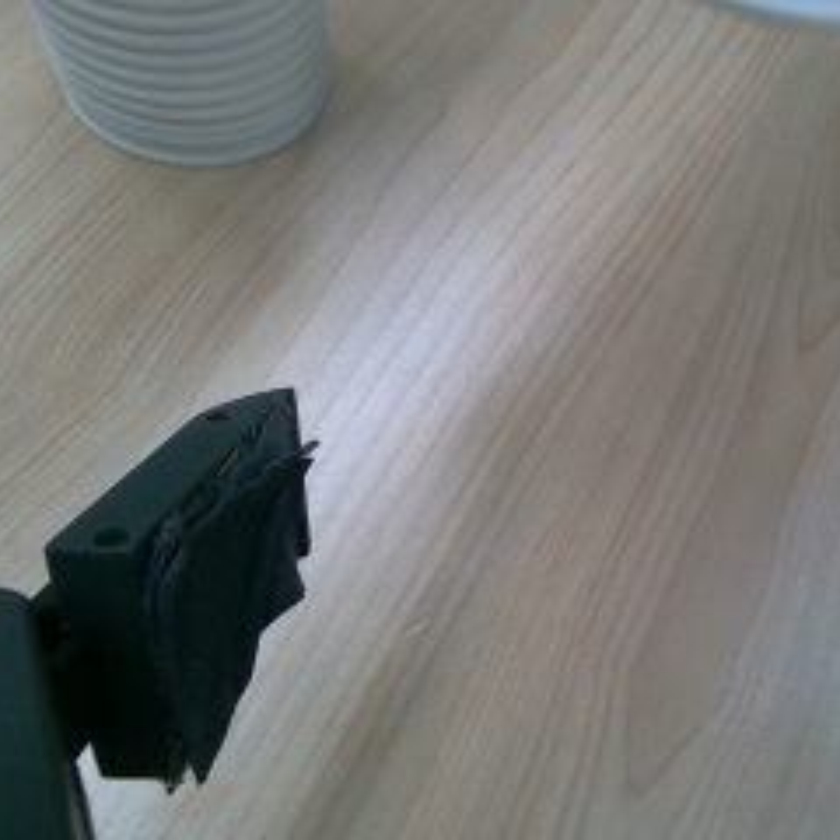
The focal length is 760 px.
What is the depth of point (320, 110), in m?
0.221
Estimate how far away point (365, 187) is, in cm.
21.2
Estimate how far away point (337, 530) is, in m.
0.171
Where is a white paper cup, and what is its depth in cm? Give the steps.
Location: (194, 78)
Endpoints: (61, 82), (330, 82)
Size in pixels = 330 - 61 = 269 px
Physical size ≈ 6.7 cm
Depth = focal length × physical size / size in pixels = 760 × 6.7 / 269 = 18.9 cm
